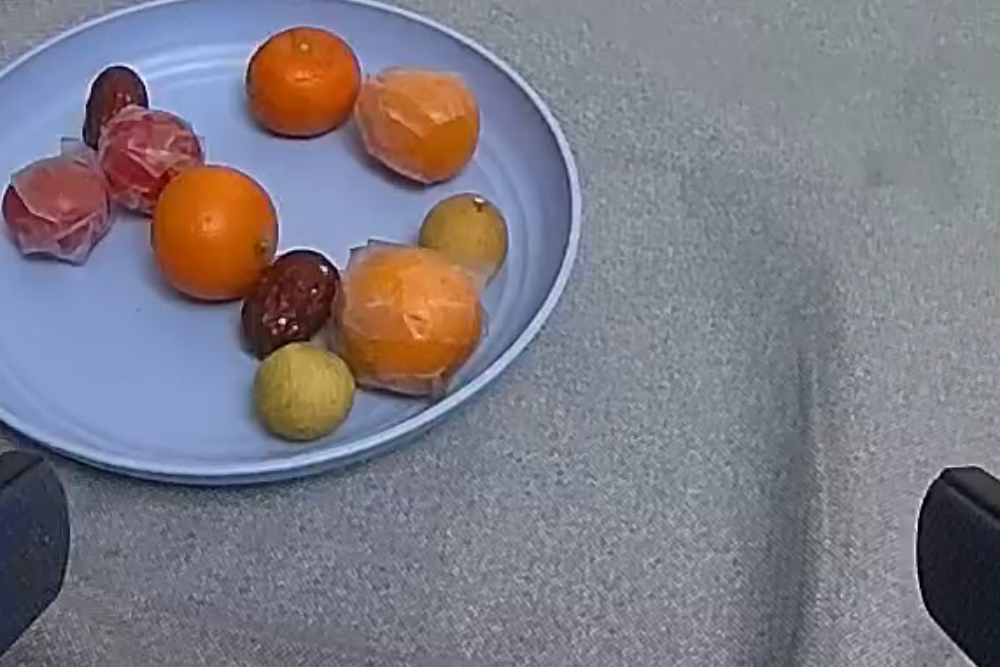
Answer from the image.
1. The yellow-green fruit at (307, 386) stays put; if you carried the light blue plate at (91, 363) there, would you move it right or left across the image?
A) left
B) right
B
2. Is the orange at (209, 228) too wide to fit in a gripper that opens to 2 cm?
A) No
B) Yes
B
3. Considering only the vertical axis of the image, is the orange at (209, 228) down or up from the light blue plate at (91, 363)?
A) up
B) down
A
